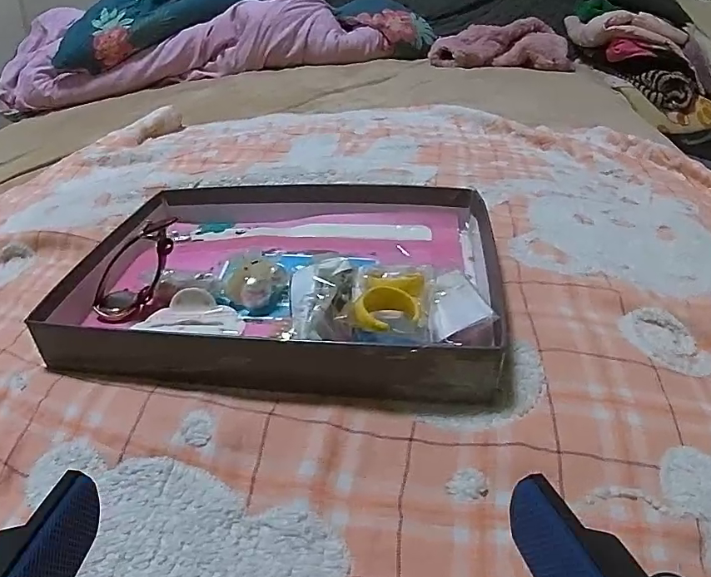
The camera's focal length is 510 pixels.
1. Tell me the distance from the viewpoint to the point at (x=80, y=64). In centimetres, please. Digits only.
137.0
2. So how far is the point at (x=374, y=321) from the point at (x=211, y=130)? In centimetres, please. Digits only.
67.2
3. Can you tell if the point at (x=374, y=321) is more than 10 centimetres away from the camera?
yep
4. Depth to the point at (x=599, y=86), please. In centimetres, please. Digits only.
118.3
